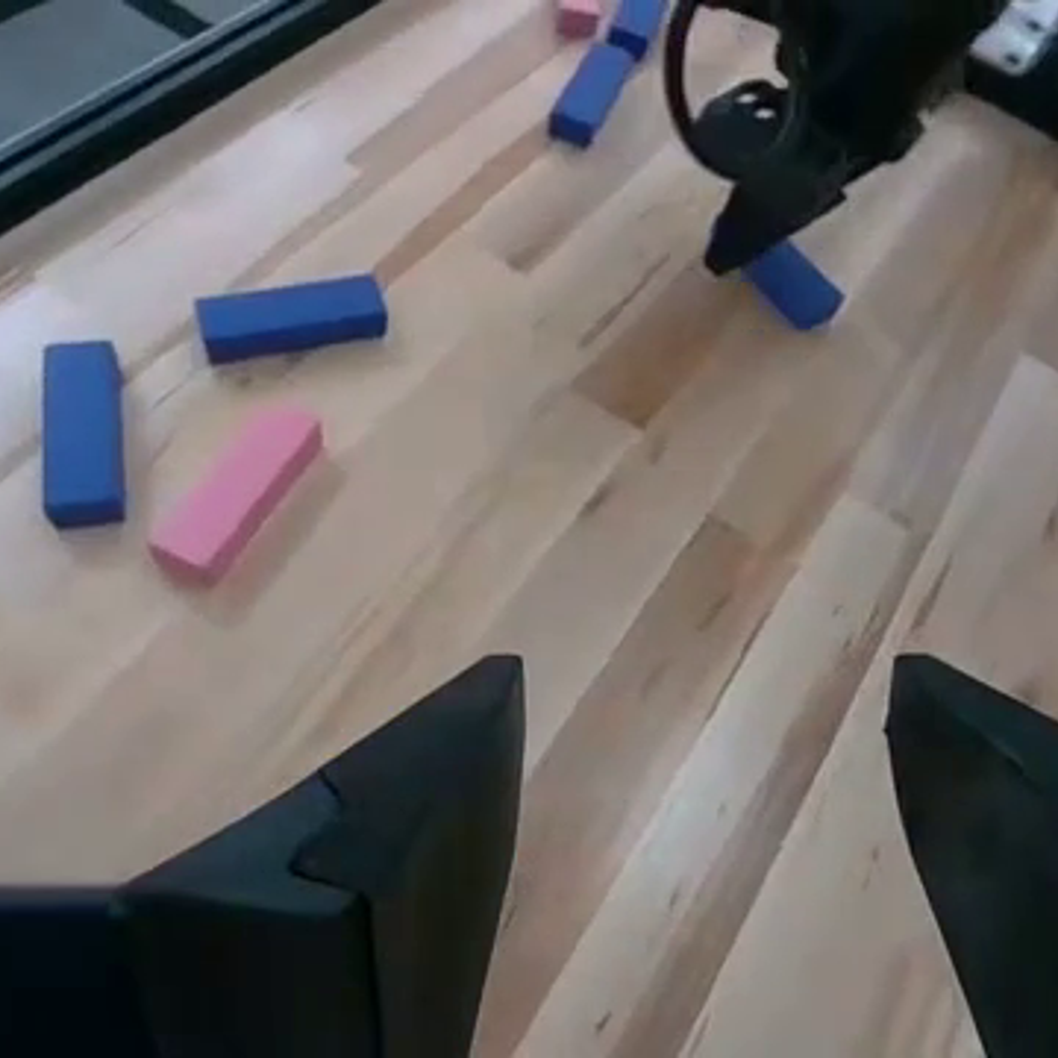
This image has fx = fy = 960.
which one closer to camera, the blue block at pixel column 301, row 318 or the pink block at pixel column 207, row 527? Answer: the pink block
the pink block at pixel column 207, row 527 broader than 0.04 m Answer: no
What is the true length of the pink block at pixel column 207, row 527, not its size in pixels, in meters? Answer: 0.078 m
